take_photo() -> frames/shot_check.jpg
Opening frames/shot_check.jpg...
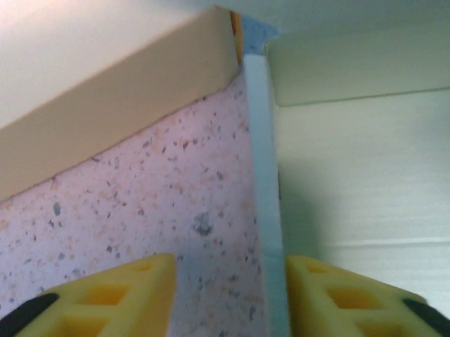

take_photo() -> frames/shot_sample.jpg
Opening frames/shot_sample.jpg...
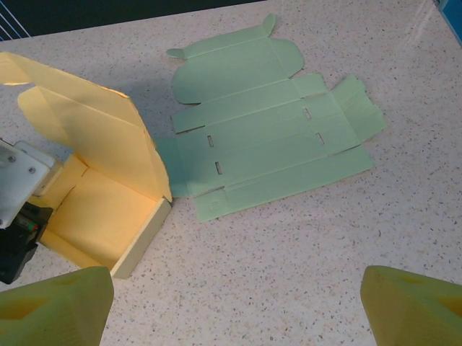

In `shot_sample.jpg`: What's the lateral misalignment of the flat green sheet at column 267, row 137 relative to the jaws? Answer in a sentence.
That's 1.8 inches to the right.
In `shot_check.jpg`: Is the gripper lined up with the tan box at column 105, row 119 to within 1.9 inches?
No.
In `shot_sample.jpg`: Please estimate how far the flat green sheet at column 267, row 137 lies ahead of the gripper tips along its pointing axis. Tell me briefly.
12.2 inches forward.
